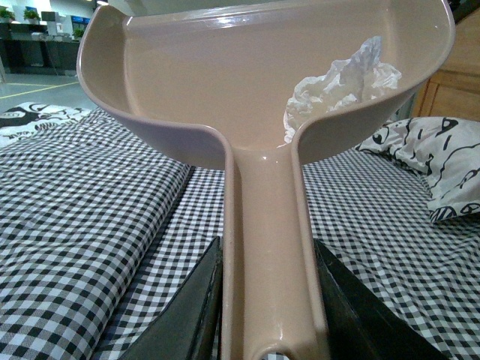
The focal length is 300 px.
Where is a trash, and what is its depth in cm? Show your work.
Pixel: (337, 82)
Endpoints: (284, 115), (384, 62)
Span in pixels = √((384 − 284)² + (115 − 62)²) = 113 px
True span ≈ 6.8 cm
Distance = focal length × true span / span in pixels = 300 × 6.8 / 113 = 18.1 cm
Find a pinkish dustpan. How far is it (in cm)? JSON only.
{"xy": [224, 91], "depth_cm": 19.6}
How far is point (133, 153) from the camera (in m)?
0.865
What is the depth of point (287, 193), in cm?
10.3
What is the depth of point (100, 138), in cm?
97.4
